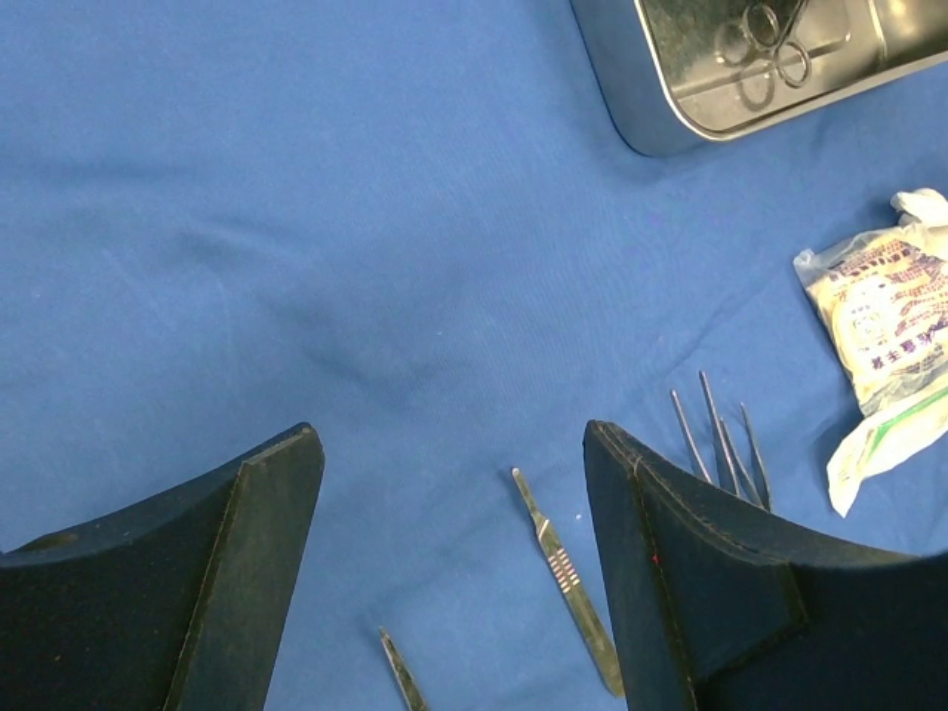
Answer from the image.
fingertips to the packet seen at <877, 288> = 28 centimetres
